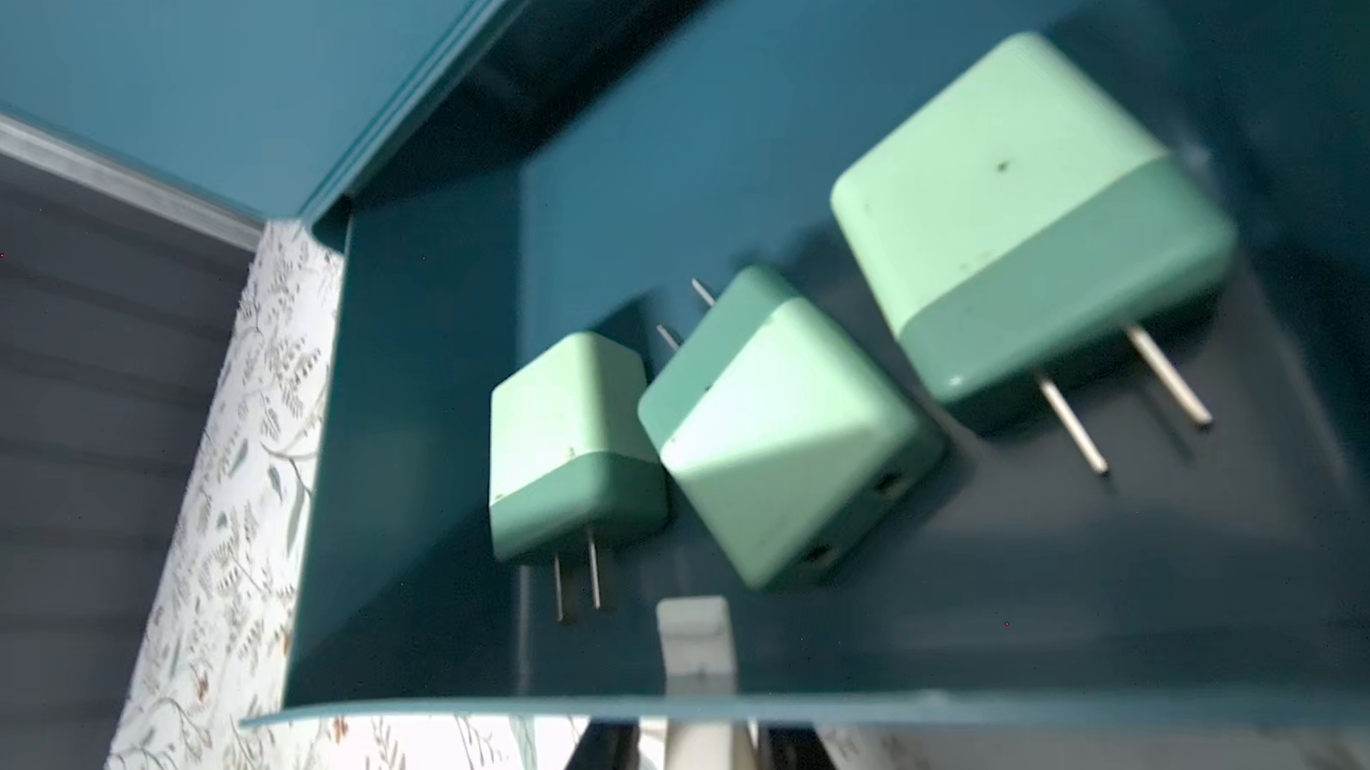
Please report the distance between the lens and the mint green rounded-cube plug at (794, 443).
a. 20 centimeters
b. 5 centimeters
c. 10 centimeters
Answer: c
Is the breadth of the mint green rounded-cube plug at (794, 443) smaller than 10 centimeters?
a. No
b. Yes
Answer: b
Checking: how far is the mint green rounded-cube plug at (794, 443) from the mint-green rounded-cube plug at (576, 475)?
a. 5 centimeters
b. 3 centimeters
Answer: a
